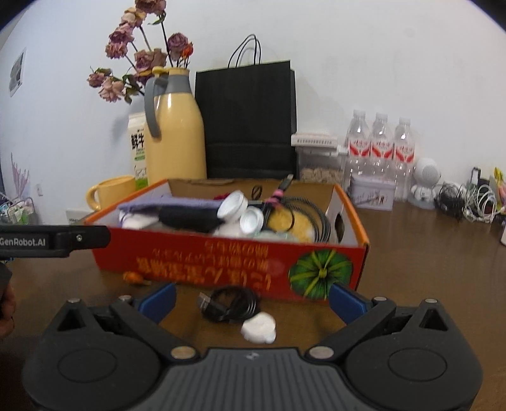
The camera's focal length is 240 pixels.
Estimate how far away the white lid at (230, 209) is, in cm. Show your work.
Actual size: about 4.1 cm
Opposite edges: (224, 220), (242, 193)
Size in the image = sqrt((242 - 224)^2 + (220 - 193)^2) = 32 px
Depth = focal length * actual size / size in the image = 240 * 4.1 / 32 = 30.7 cm
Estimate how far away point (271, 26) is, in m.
0.479
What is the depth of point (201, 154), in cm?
49.0
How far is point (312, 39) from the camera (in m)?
0.470
